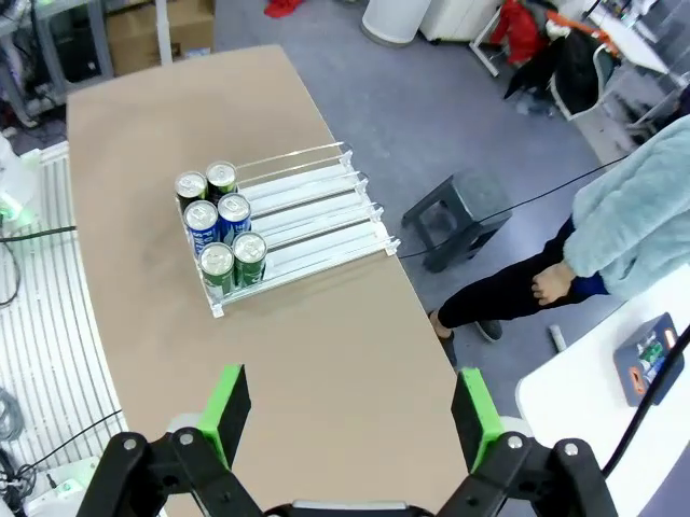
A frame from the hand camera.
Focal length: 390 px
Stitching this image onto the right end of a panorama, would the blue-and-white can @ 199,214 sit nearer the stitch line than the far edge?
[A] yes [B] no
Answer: A
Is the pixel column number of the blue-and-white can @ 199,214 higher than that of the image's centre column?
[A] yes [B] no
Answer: B
